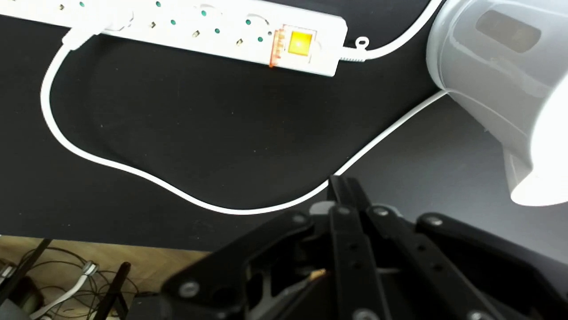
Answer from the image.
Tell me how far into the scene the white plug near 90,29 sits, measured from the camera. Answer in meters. About 0.284 m.
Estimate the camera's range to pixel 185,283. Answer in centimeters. 8.7 cm, roughly.
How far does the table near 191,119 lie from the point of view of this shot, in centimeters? About 39.7 cm.
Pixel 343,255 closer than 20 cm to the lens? Yes
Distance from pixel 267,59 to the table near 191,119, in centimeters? Roughly 13.4 cm in a straight line.
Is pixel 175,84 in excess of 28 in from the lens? No
